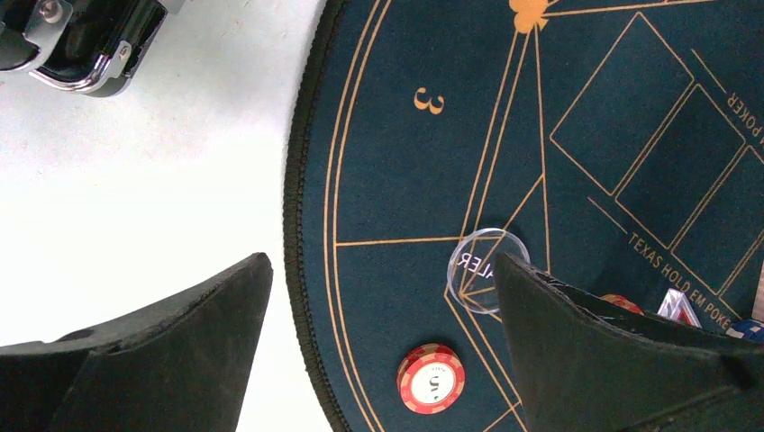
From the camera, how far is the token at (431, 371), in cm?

22.3

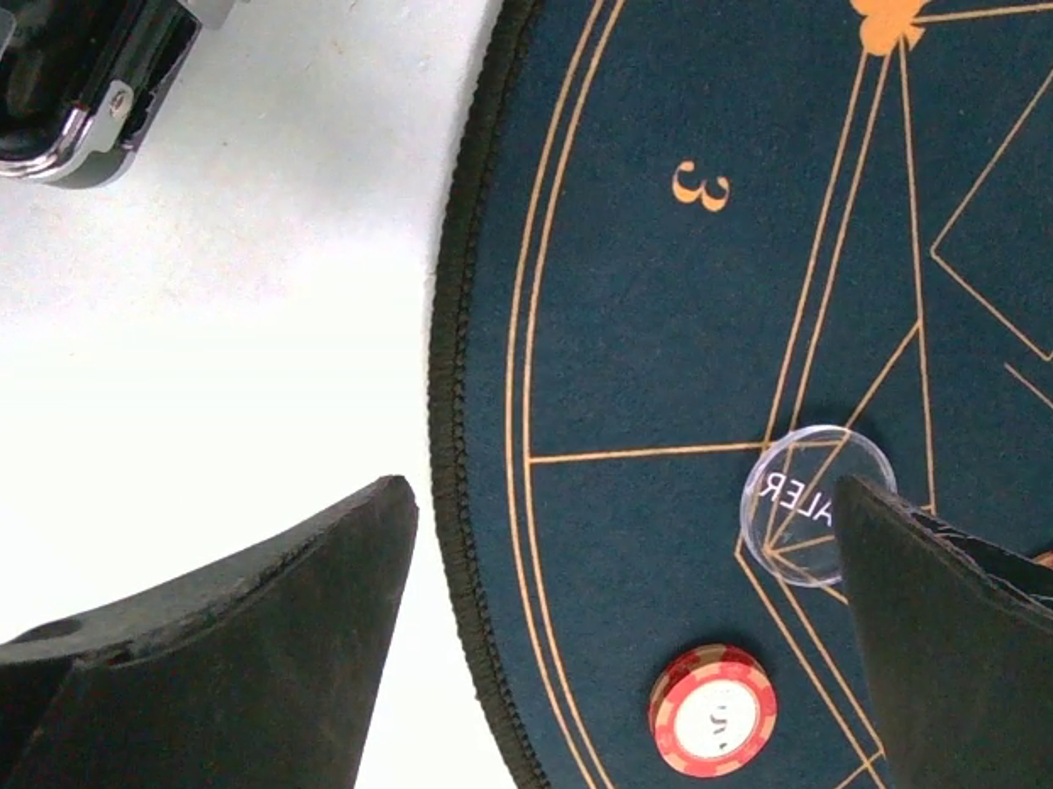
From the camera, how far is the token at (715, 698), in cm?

22.3

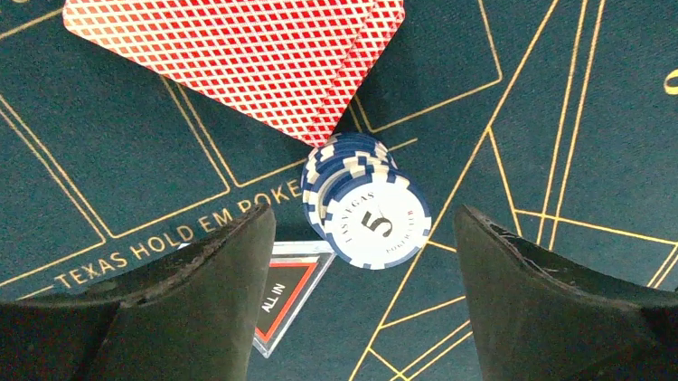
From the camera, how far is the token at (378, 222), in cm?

14.5

